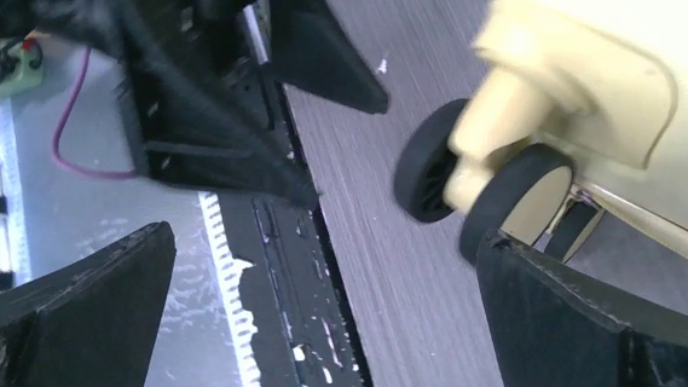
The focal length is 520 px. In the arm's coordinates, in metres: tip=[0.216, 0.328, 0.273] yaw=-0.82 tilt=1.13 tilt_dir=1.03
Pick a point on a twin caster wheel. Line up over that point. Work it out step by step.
Twin caster wheel: at (522, 196)
Where the gripper would land: (517, 258)
Gap right in the picture ≈ 0.045 m
Gap up in the picture ≈ 0.016 m
Picture right, in the arm's axes = (cos(yaw), sin(yaw)) = (cos(-0.82), sin(-0.82)) = (0.682, -0.731)
Picture up, in the arm's axes = (-sin(yaw), cos(yaw)) = (0.731, 0.682)
Move = gap right × picture right + gap up × picture up = 0.045 × (0.682, -0.731) + 0.016 × (0.731, 0.682) = (0.042, -0.022) m
Goal = tip + move = (0.216, 0.328) + (0.042, -0.022) = (0.258, 0.306) m
Length of the move = √(0.042² + (-0.022)²) = 0.047 m
Lined up already (within 0.02 m)? 0.047 ≥ 0.02, so no
